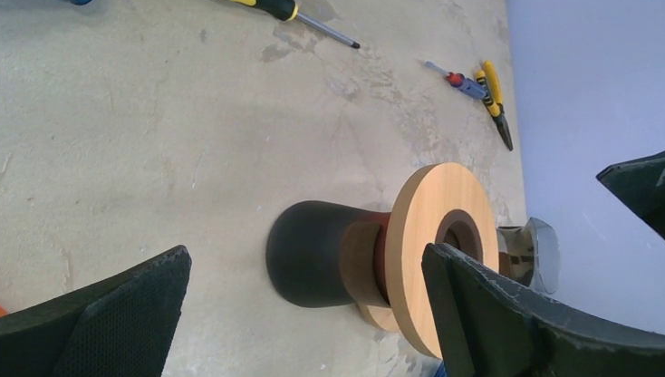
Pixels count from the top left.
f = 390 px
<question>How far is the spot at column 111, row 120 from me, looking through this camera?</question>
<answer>24 centimetres</answer>
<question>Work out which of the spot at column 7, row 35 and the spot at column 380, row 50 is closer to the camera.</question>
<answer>the spot at column 7, row 35</answer>
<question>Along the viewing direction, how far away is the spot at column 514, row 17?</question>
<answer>80 centimetres</answer>
